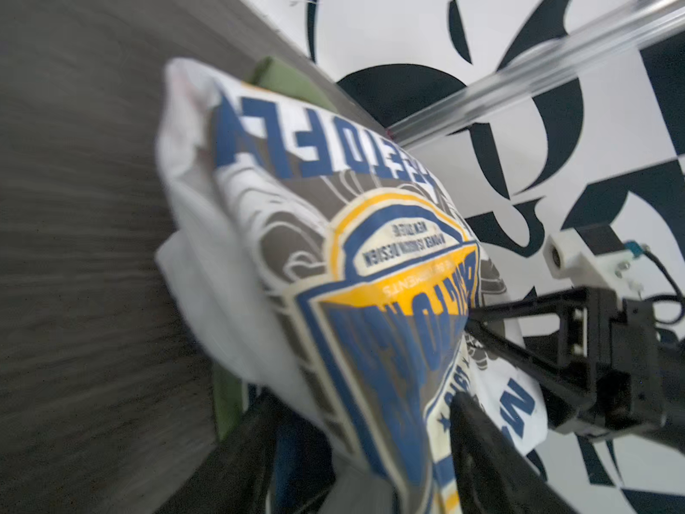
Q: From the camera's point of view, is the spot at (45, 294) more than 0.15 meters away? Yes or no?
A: no
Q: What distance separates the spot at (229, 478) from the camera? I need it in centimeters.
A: 6.6 centimeters from the camera.
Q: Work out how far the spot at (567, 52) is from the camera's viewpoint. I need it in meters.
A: Around 0.321 meters.
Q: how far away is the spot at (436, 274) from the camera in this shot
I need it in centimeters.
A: 12.5 centimeters from the camera.
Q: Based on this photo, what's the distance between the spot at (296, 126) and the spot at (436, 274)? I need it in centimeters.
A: Around 8.0 centimeters, point to point.
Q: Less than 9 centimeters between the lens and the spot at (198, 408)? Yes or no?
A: no
